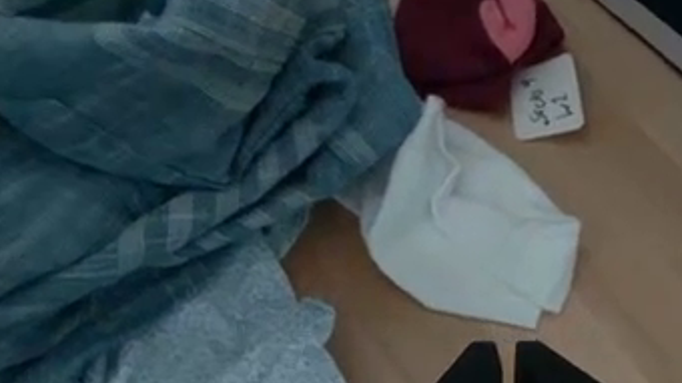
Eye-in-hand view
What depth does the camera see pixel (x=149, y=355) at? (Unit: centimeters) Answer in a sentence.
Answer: Relative to the camera, pixel (x=149, y=355) sits at a depth of 25.9 centimetres.
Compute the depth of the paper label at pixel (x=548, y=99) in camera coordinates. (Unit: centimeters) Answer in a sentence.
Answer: The distance between the lens and the paper label at pixel (x=548, y=99) is 33.8 centimetres.
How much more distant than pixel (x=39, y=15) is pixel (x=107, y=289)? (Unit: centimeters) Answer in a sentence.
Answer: From the viewpoint, pixel (x=107, y=289) is farther than pixel (x=39, y=15) by approximately 3.5 centimetres.
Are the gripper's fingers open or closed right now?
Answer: Nearly closed, with a small gap
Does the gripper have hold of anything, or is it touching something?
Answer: It doesn't appear to be holding or touching anything.
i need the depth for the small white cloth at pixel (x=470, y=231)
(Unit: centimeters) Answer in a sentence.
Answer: From the lens, the small white cloth at pixel (x=470, y=231) is about 29.2 centimetres away.
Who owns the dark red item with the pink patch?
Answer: I can't tell who owns it from this photo.
